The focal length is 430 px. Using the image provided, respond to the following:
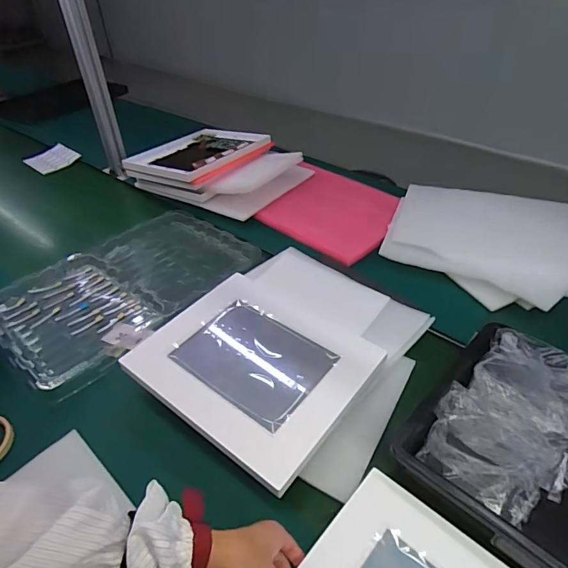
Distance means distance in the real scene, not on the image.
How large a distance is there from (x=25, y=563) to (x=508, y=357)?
0.564m

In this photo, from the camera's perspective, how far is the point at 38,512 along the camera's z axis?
316 millimetres

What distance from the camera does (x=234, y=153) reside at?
3.590 ft

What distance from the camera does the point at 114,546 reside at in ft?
1.122

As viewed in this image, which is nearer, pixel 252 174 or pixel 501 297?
pixel 501 297

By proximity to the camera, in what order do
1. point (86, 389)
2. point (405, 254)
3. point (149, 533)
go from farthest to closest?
point (405, 254), point (86, 389), point (149, 533)

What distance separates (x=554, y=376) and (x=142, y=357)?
1.883 feet

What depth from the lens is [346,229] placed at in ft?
3.105

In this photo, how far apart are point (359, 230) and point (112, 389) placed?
578mm

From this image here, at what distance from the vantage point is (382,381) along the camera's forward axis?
2.052 feet

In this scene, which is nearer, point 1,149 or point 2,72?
point 1,149

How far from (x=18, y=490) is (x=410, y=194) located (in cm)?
94.5

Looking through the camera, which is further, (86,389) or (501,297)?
(501,297)

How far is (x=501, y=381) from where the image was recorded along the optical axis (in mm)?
595

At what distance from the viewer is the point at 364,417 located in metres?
0.599

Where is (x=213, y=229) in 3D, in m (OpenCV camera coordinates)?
(-0.158, -0.124, 0.976)

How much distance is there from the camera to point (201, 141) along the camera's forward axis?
120.7 centimetres

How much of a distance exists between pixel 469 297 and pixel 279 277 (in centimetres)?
35.4

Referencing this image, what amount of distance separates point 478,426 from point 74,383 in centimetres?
58.3

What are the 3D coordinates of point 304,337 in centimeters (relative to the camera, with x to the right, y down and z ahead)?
(3.1, 8.1, 65.5)

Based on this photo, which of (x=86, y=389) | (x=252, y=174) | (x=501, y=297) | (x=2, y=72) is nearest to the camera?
(x=86, y=389)

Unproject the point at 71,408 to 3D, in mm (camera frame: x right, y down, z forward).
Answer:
(-317, 185, 643)

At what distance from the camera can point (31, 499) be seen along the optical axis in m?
0.326
